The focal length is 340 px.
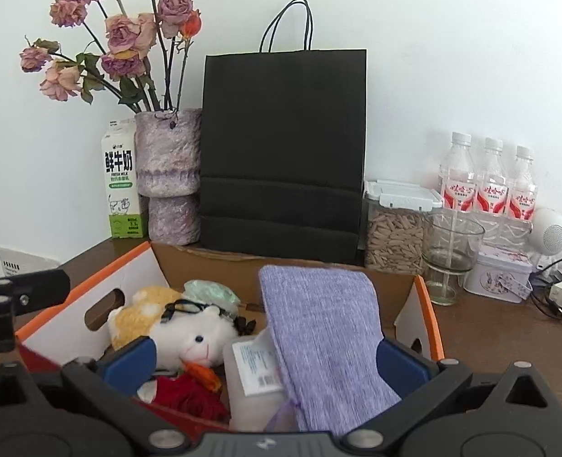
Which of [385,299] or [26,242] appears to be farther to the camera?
[26,242]

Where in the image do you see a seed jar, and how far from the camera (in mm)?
(394, 227), 477 mm

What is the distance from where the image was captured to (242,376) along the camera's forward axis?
20.3 cm

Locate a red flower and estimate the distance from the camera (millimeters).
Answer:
(190, 400), 213 millimeters

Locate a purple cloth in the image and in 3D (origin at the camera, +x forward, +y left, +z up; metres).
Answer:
[321,332], at (0.222, -0.028, -0.070)

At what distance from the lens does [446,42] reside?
0.466 metres

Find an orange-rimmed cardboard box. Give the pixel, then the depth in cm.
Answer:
(430, 318), 26.0 cm

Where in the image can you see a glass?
[451,250]

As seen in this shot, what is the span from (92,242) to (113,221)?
0.784ft

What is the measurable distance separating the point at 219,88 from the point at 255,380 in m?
0.437

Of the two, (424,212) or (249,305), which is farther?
(424,212)

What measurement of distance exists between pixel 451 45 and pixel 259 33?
0.339 metres

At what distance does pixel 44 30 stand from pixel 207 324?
0.951m

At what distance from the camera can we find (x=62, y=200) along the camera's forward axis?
2.583 ft

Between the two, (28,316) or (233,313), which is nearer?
(233,313)

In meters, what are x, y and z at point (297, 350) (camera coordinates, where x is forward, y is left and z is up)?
(0.208, -0.011, -0.079)

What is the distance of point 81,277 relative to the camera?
1.535 feet

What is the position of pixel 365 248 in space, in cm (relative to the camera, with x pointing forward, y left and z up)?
(52.6, -13.4, -3.1)

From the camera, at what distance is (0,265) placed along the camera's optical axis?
0.994m

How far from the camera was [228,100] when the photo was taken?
49.2cm

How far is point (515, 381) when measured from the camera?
6.7 centimetres

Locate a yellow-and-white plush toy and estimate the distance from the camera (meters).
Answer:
[194,332], 0.263 meters

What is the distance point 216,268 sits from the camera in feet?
1.310
